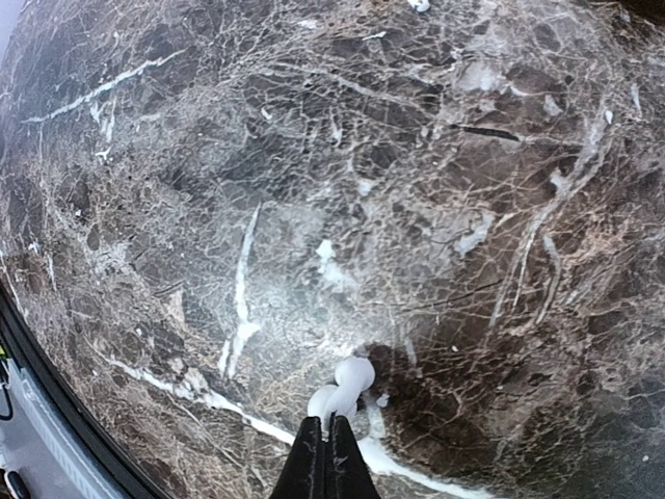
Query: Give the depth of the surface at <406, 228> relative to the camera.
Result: About 10.7 cm.
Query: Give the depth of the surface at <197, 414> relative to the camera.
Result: About 14.9 cm.
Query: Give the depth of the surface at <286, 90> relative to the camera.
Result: About 12.4 cm.
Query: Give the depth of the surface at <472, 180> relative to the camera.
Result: About 9.8 cm.
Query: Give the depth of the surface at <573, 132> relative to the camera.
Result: About 8.4 cm.
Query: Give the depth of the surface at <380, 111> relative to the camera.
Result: About 10.9 cm.
